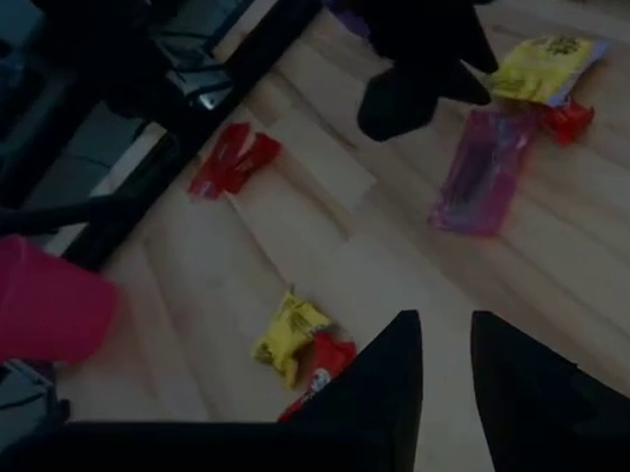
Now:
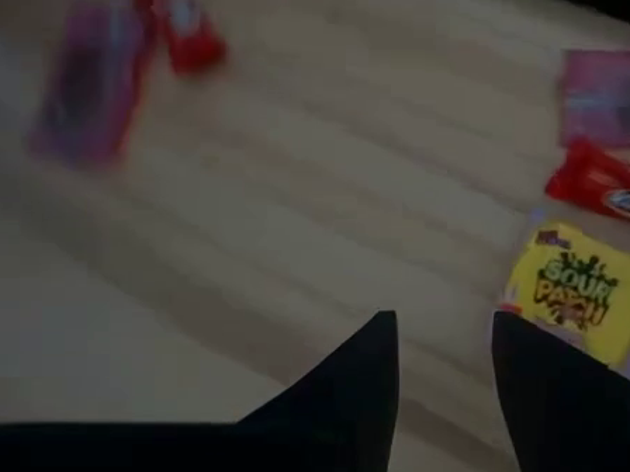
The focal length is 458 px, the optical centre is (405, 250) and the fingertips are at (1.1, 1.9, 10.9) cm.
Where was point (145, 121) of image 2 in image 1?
[528, 189]
